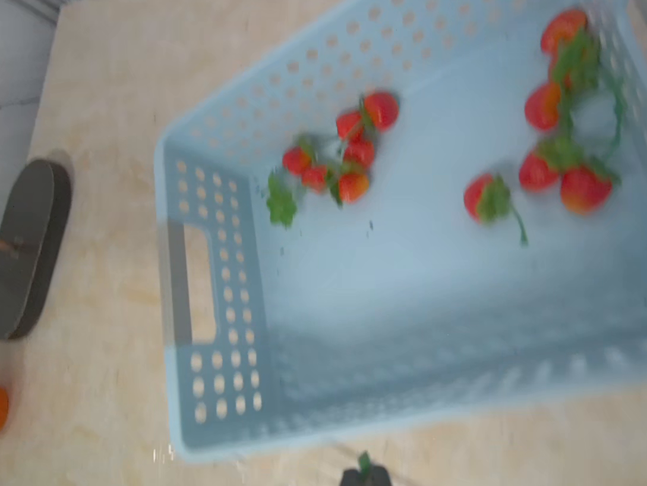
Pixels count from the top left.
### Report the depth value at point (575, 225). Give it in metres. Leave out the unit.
0.205

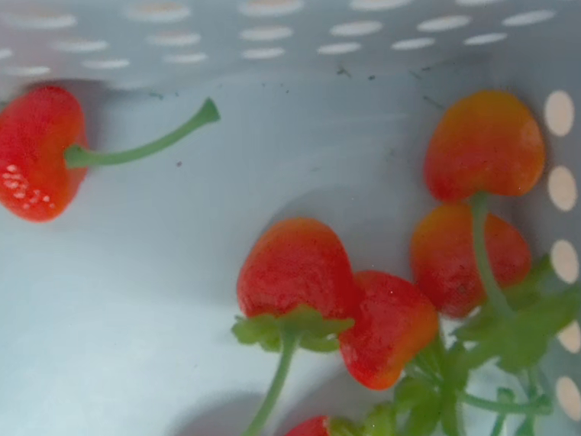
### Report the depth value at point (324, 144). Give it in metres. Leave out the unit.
0.118

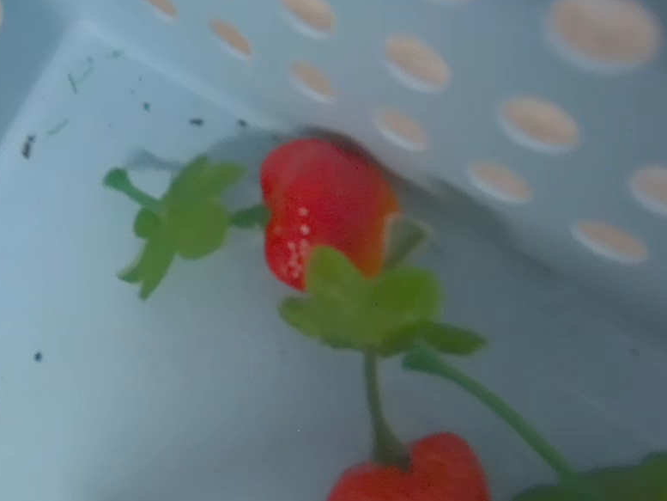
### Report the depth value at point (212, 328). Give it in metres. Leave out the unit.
0.106

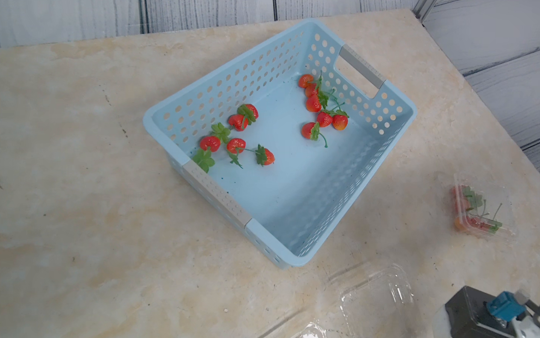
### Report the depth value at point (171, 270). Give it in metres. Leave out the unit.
0.276

